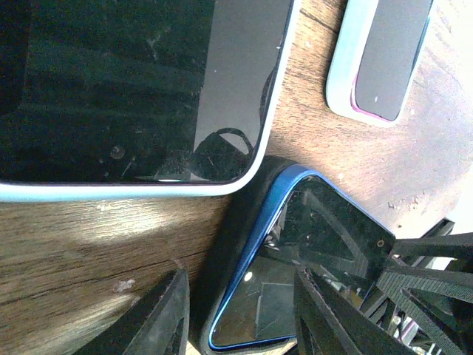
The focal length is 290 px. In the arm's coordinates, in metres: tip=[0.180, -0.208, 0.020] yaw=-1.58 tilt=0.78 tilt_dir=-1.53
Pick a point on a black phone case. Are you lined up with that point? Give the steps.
Black phone case: pixel (247, 203)
Going straight down, the gripper lands at: (241, 285)
Offset right in the image ~ 0.009 m
Offset up in the image ~ 0.025 m
Image right, in the arm's axes = (cos(yaw), sin(yaw)) = (cos(-1.58), sin(-1.58)) = (-0.009, -1.000)
Image up, in the arm's axes = (-sin(yaw), cos(yaw)) = (1.000, -0.009)
Move = offset right * image right + offset up * image up = 0.009 * (-0.009, -1.000) + 0.025 * (1.000, -0.009) = (0.025, -0.009) m
Target = tip + move = (0.180, -0.208) + (0.025, -0.009) = (0.205, -0.217) m
Distance to move = sqrt(0.025**2 + (-0.009)**2) = 0.027 m
Lined up (within 0.02 m)? 0.027 >= 0.02, so no
